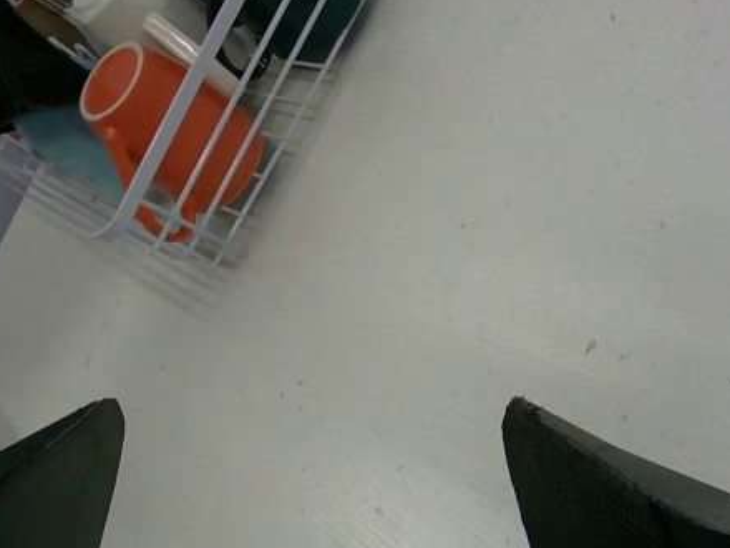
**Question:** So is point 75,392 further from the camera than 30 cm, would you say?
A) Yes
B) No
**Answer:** A

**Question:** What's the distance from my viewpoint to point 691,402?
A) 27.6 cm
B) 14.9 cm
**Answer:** A

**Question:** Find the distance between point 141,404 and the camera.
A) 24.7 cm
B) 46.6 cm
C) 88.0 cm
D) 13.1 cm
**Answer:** B

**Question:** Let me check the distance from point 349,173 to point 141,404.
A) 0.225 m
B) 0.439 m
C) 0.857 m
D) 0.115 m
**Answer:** A

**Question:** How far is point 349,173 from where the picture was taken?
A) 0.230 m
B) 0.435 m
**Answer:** B

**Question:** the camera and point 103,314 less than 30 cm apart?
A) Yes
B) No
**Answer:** B

